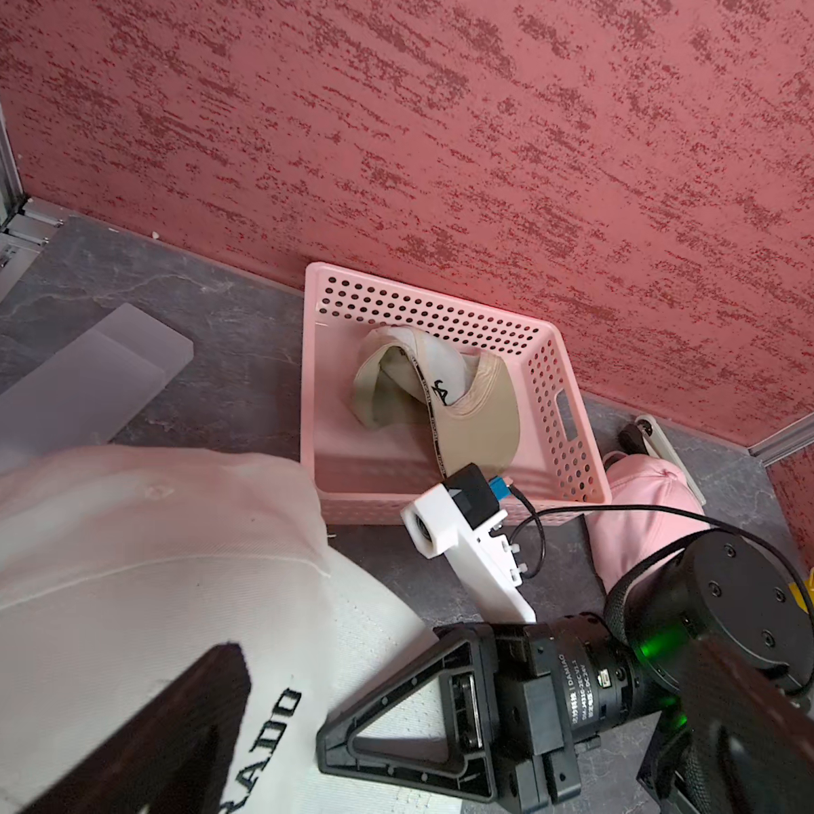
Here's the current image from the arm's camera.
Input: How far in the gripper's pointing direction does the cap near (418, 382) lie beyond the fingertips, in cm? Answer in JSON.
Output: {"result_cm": 38.3}
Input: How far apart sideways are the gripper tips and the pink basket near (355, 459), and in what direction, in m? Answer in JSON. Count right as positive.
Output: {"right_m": -0.116}
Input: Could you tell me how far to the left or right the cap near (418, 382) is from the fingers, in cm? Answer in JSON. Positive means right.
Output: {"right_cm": -5.0}
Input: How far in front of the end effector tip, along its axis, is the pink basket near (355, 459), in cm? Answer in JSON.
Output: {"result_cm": 34.4}
